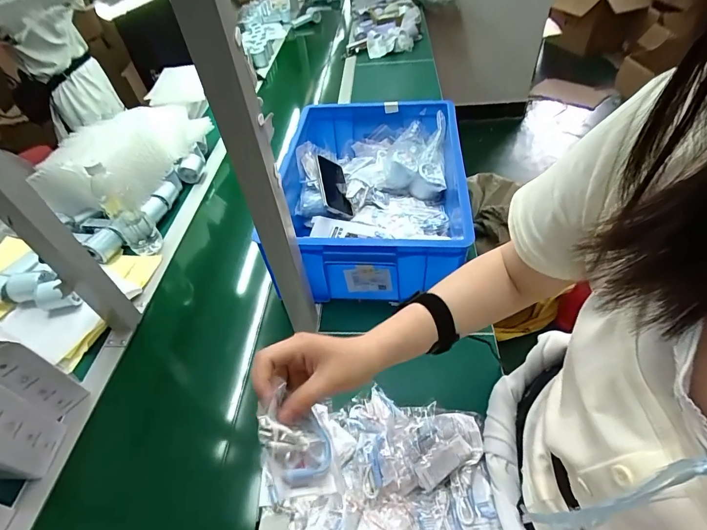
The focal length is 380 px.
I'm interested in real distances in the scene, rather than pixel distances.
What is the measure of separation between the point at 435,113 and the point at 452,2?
1.15 m

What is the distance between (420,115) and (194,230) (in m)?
0.69

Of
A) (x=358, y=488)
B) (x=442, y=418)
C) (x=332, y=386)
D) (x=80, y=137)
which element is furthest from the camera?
(x=80, y=137)

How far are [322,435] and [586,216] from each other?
0.26 metres

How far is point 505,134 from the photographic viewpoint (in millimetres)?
2254

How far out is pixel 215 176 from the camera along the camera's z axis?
1.05 metres

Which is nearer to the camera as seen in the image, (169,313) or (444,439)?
(444,439)

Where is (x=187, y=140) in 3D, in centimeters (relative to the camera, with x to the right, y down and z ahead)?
(-46.3, -34.6, 106.6)

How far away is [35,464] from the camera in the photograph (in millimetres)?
523

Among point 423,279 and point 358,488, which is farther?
point 423,279

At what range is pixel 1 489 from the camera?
0.55 meters

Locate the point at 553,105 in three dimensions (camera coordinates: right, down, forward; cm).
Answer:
(123.3, -98.6, 236.0)

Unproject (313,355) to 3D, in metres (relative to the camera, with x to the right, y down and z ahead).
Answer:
(-0.032, 0.072, 0.305)

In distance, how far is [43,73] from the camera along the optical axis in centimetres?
121.1

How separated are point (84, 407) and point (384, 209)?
643mm

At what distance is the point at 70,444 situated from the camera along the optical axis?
0.60 metres

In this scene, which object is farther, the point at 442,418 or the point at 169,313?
the point at 169,313

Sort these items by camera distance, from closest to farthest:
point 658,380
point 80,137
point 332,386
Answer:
1. point 658,380
2. point 332,386
3. point 80,137

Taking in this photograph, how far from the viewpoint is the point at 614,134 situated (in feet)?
0.77

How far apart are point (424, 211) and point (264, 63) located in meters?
1.10

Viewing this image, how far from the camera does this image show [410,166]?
0.80 meters

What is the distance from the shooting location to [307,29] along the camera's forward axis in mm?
1592

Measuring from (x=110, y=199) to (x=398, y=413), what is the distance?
0.68 metres
